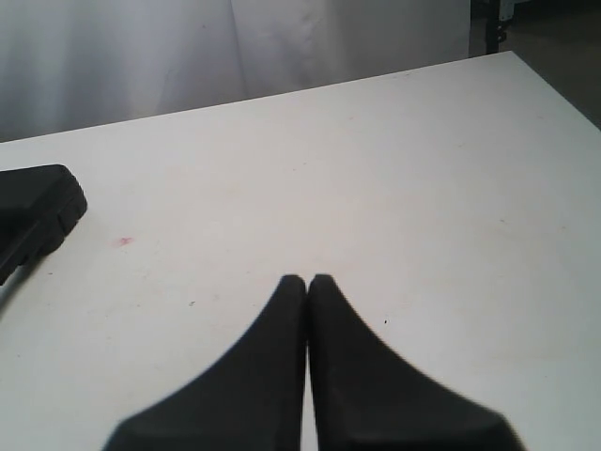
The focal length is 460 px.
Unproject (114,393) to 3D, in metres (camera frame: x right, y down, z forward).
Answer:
(-0.126, 0.127, 0.317)

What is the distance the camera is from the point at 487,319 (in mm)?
311

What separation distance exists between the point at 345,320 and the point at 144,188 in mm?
475

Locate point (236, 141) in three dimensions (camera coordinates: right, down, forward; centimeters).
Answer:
(-7.9, -8.2, 57.7)

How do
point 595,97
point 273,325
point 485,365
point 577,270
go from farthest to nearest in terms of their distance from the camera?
point 595,97 > point 577,270 > point 485,365 > point 273,325

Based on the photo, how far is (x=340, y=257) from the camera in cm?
38.2

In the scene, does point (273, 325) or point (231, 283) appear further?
point (231, 283)

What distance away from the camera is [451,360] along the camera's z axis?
292 mm

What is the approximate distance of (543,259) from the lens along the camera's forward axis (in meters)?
0.343

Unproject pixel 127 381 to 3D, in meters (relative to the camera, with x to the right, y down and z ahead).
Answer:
(-0.119, 0.121, 0.323)

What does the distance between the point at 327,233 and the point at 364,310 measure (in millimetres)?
93

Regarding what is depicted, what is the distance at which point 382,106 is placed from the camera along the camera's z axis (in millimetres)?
579

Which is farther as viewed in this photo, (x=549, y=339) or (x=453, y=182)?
(x=453, y=182)

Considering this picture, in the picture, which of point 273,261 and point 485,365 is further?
point 273,261

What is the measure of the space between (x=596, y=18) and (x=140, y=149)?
277.8cm

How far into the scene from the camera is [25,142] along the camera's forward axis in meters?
0.688

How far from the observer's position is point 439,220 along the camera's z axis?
15.61 inches

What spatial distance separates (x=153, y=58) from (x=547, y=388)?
746 mm

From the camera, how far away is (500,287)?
13.00 inches

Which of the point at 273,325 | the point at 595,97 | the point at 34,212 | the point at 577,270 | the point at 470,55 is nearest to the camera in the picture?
the point at 273,325

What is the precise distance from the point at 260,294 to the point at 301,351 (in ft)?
0.902

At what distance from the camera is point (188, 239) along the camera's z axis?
438mm

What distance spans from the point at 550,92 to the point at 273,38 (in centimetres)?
44.1
